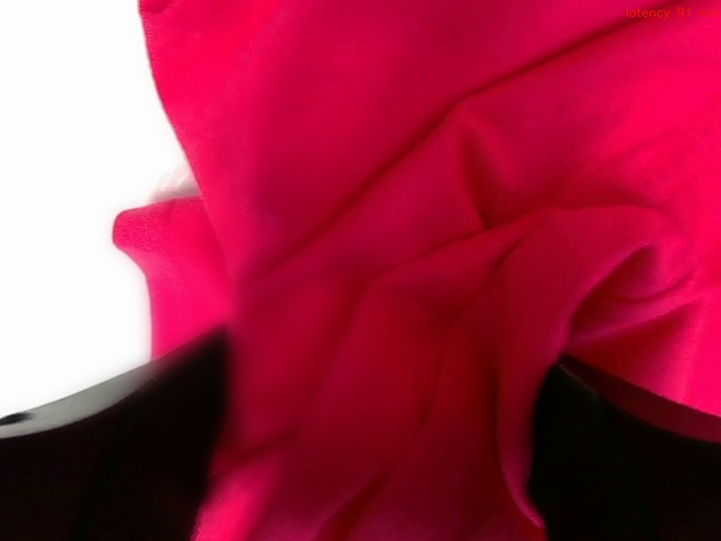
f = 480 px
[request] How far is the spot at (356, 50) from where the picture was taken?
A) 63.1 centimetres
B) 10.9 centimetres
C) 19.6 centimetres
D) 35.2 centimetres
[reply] B
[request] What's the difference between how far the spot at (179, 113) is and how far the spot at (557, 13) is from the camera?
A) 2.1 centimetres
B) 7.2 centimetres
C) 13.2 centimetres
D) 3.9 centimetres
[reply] A
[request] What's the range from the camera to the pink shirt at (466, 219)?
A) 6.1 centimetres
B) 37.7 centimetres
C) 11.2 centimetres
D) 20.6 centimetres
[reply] C
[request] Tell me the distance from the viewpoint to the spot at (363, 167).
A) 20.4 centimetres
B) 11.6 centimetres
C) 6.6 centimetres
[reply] B
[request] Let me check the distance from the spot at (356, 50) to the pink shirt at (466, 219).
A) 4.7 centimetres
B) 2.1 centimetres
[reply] A
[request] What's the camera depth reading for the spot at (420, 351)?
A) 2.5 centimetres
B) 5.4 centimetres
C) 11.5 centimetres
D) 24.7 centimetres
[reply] C
